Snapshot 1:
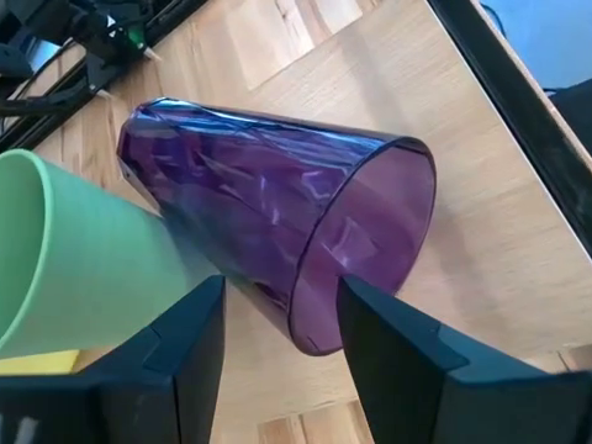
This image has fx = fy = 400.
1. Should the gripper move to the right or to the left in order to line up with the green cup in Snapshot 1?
left
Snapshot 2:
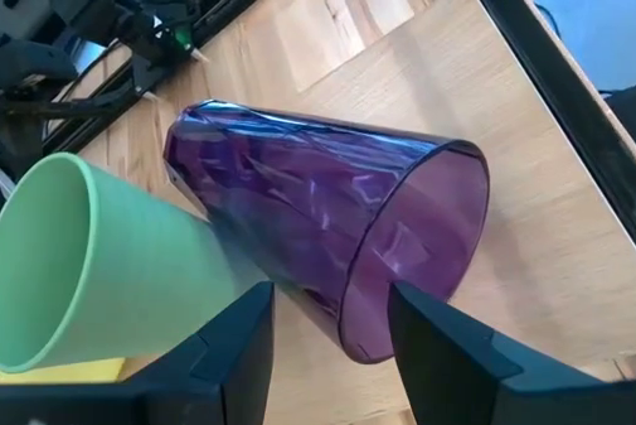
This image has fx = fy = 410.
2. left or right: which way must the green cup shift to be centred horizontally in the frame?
right
